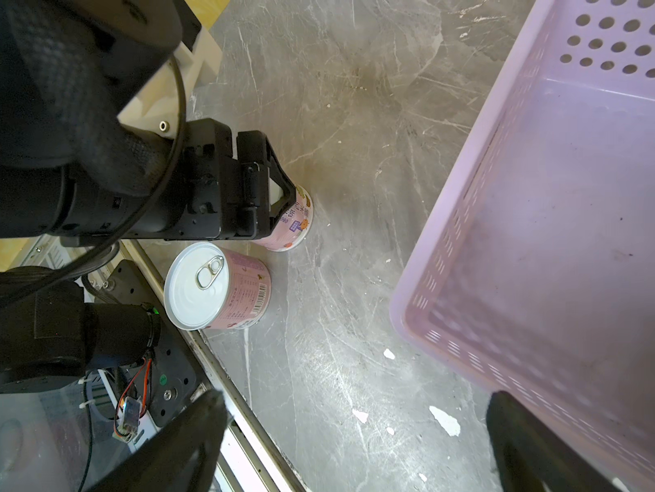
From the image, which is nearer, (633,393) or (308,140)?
(633,393)

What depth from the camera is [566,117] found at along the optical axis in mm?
223

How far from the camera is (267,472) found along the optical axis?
0.843 feet

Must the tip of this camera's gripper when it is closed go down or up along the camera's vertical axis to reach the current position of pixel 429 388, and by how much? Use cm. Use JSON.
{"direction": "down", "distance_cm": 5.8}

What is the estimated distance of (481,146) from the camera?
17.0 centimetres

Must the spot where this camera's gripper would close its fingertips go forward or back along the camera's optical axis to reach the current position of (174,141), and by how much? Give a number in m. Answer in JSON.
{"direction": "forward", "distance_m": 0.065}

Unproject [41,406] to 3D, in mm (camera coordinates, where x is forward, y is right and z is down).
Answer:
(382, -361, 190)

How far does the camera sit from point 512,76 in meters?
0.173

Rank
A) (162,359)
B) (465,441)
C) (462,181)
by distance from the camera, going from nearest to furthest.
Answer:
1. (462,181)
2. (465,441)
3. (162,359)

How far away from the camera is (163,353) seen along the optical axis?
0.322 meters

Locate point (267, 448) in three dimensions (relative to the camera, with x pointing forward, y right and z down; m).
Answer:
(0.264, -0.055, 0.177)

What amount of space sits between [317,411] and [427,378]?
10.3cm

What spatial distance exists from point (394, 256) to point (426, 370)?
9.6cm

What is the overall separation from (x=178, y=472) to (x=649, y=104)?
362 millimetres

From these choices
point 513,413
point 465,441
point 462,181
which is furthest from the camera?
point 465,441

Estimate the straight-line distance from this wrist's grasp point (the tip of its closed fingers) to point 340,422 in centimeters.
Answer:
17.5

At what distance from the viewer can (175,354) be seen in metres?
0.316

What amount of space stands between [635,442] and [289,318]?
0.899ft

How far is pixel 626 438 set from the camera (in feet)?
0.550

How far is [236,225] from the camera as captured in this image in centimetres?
18.5

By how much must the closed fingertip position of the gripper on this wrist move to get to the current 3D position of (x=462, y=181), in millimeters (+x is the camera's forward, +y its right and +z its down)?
(75, 78, -89)

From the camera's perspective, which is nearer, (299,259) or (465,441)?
(465,441)

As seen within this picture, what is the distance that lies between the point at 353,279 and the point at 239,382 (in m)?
0.153

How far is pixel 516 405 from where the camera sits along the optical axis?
0.079m

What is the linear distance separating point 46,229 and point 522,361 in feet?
0.958

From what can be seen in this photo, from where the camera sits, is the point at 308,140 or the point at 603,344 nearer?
the point at 603,344

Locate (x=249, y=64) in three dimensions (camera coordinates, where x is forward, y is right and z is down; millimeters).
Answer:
(394, -107, -235)
